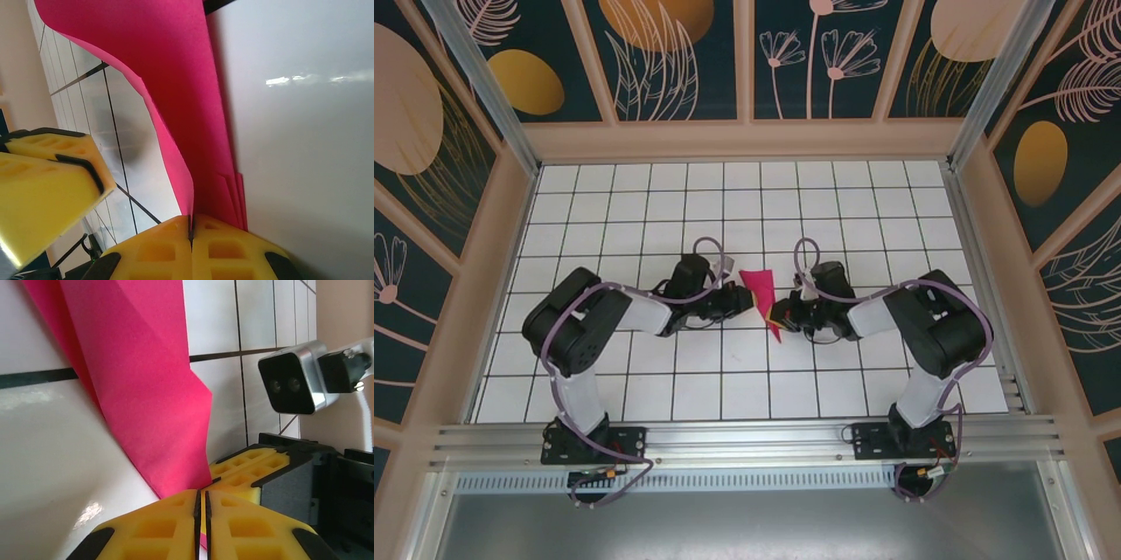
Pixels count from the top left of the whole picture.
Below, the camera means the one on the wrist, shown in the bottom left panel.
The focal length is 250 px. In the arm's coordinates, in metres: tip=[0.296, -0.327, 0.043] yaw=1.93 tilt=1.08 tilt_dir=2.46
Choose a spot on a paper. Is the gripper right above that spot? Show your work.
Paper: pixel (144, 371)
Going straight down, the gripper lands at: (138, 486)
Gap right in the picture ≈ -0.004 m
Gap up in the picture ≈ 0.052 m
Picture right, in the arm's axes = (cos(yaw), sin(yaw)) = (cos(1.93), sin(1.93)) = (-0.352, 0.936)
Picture up, in the arm's axes = (-sin(yaw), cos(yaw)) = (-0.936, -0.352)
Move = gap right × picture right + gap up × picture up = -0.004 × (-0.352, 0.936) + 0.052 × (-0.936, -0.352) = (-0.047, -0.022) m
New position = tip + move = (0.296, -0.327) + (-0.047, -0.022) = (0.249, -0.349) m
Length of the move = √((-0.047)² + (-0.022)²) = 0.052 m
Lined up (within 0.02 m)? 0.052 ≥ 0.02, so no
